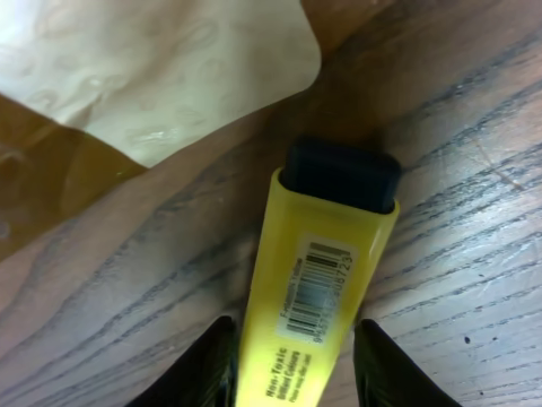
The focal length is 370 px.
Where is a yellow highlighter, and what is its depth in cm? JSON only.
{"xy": [332, 207], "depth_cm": 7.1}
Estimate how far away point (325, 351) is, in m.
0.086
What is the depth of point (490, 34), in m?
0.067
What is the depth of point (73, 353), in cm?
12.8
